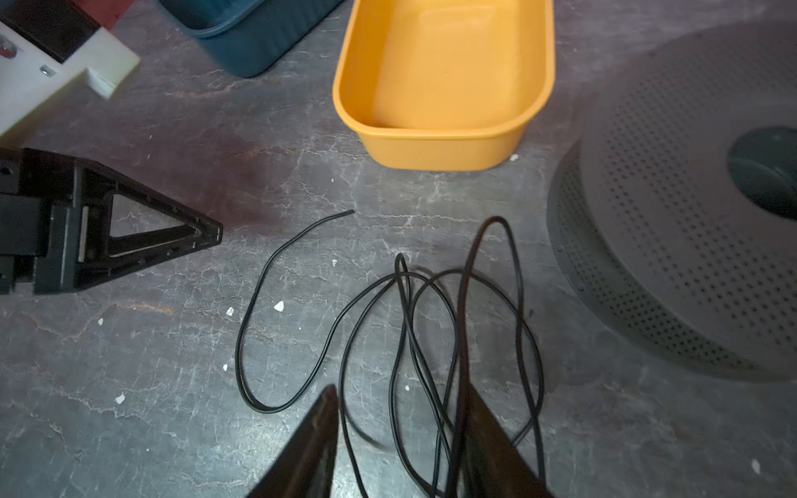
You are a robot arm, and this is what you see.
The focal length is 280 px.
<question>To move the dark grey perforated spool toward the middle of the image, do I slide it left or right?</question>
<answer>Left.</answer>
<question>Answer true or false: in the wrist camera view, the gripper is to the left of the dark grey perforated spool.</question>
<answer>True.</answer>
